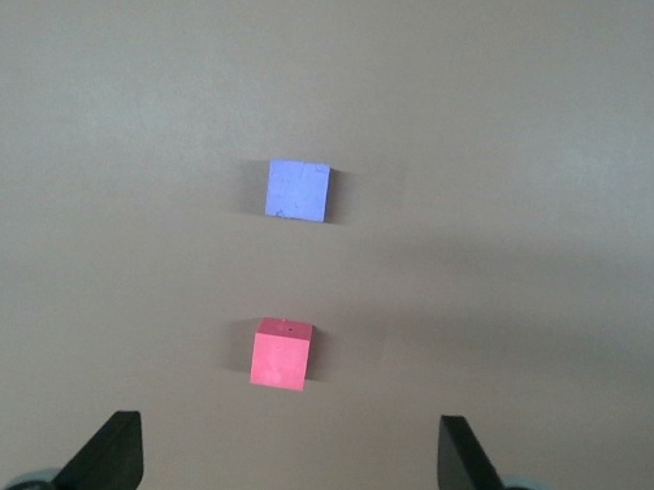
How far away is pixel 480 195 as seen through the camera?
580mm

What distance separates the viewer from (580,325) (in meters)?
0.60

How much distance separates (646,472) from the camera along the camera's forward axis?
621mm

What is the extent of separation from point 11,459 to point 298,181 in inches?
20.37

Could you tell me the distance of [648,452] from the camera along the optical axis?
24.33 inches

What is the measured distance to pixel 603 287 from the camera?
592 millimetres

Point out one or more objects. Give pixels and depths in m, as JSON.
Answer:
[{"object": "pinkish-red cube", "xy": [281, 354], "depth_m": 0.548}, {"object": "purple-blue cube", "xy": [299, 189], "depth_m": 0.522}]

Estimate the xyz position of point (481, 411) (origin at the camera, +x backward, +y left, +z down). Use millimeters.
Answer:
(-614, -189, 204)

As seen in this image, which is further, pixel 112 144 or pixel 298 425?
pixel 298 425

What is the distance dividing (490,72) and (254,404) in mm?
478

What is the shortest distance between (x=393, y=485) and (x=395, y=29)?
54.6 cm

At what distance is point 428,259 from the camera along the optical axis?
59.0cm

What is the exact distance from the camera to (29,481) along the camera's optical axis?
0.12 m

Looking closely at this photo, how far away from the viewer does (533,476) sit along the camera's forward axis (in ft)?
2.05

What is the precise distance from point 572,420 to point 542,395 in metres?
0.05

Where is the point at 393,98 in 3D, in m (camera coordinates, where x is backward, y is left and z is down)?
(-0.567, -0.074, -0.164)

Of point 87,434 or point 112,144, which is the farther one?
point 87,434
